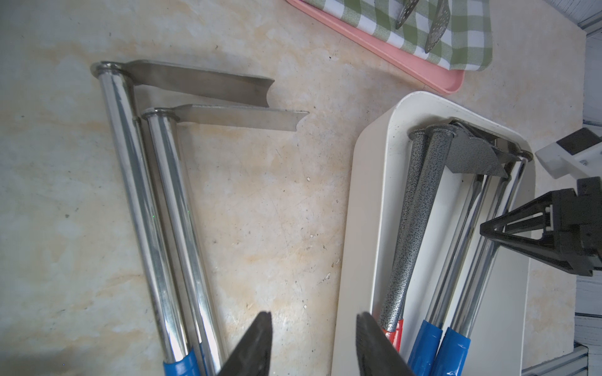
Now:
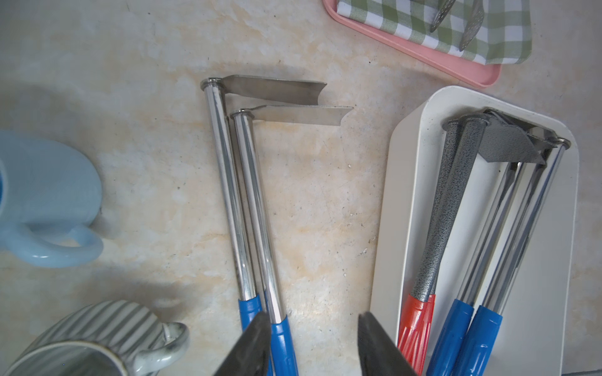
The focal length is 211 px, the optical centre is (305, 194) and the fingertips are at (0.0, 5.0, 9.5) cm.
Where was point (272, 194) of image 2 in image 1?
[210, 217]
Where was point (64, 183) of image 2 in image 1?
out of view
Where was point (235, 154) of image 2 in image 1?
[152, 167]
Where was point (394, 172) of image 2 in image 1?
[359, 188]
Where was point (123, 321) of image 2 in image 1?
out of view
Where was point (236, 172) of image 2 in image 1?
[153, 190]
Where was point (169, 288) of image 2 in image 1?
[57, 358]
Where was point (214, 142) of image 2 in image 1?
[118, 151]
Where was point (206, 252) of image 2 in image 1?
[116, 301]
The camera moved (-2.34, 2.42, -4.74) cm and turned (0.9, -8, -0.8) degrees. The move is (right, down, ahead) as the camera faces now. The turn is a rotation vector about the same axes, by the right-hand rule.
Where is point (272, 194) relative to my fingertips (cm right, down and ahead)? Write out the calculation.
Same point in image 1: (210, 217)
Lens distortion: small
Without the rotation = (210, 217) rotated by (-0.9, 8, 0.8) degrees = (243, 218)
Shift in x = 243 - 272 = -29 px
Pixels from centre = 243 - 305 = -62 px
Depth = (focal length * move right - pixels from centre * move ahead) / shift = (211 * (-2.34) - (-62) * (-4.74)) / (-29) = (-493.74 - 293.88) / (-29) = -787.62 / (-29) = 27.2 cm
Right of the camera = (x - centre x) * depth / focal length = (272 - 305) * 27.2 / 211 = -4.3 cm
Down from the camera = (y - centre y) * depth / focal length = (194 - 194) * 27.2 / 211 = 0.0 cm
From the fingertips = (right, down, depth) - fingertips = (-4.3, 0.0, 27.2) - (0.0, 5.0, 9.5) = (-4.3, -5.0, 17.7) cm
Would closing now pinch that exact spot? no
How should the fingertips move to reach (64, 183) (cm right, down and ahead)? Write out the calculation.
Same point in image 1: out of view, so can't triangulate
Depth by eye ~ 18.8 cm
Right of the camera = (x - centre x) * depth / focal length = (64 - 305) * 18.8 / 211 = -21.5 cm
Down from the camera = (y - centre y) * depth / focal length = (183 - 194) * 18.8 / 211 = -1.0 cm
From the fingertips = (right, down, depth) - fingertips = (-21.5, -1.0, 18.8) - (0.0, 5.0, 9.5) = (-21.5, -6.0, 9.3) cm
Would closing now pinch that exact spot? no
